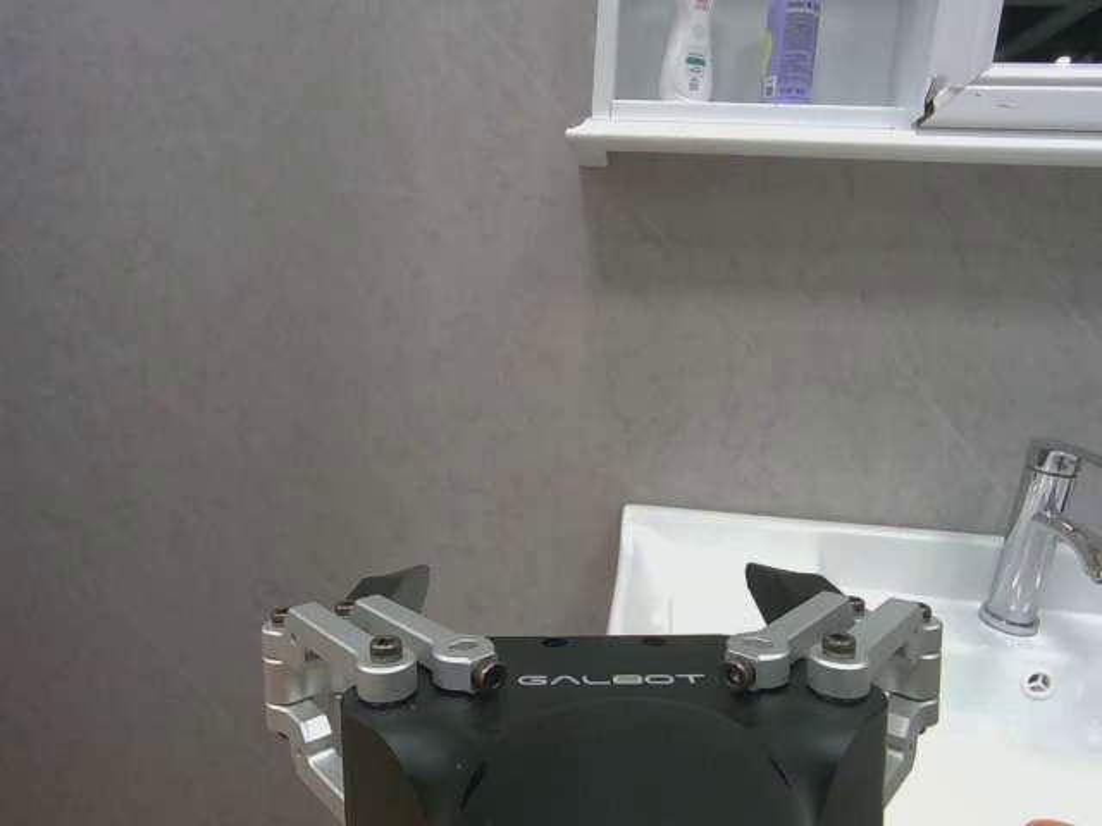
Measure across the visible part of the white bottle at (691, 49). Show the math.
Real size ≈ 3.9 cm
Opposite edges: (667, 49), (710, 50)
Size in the image = √((710 - 667)² + (50 - 49)²) = 43 px
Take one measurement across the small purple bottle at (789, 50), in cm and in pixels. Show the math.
Real size ≈ 4.1 cm
Opposite edges: (767, 49), (815, 53)
Size in the image = √((815 - 767)² + (53 - 49)²) = 48 px
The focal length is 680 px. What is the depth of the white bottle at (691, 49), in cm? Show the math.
Depth = focal length · real size / size in the image = 680 · 3.9 / 43 = 61.7 cm
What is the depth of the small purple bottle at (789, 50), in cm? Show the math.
Depth = focal length · real size / size in the image = 680 · 4.1 / 48 = 58.1 cm
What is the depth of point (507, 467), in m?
0.781
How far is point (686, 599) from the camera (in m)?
0.705
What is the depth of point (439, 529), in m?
0.809
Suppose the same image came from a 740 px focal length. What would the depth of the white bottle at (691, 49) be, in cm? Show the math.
Depth = focal length · real size / size in the image = 740 · 3.9 / 43 = 67.1 cm
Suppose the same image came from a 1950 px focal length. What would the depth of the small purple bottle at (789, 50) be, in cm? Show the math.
Depth = focal length · real size / size in the image = 1950 · 4.1 / 48 = 166.6 cm
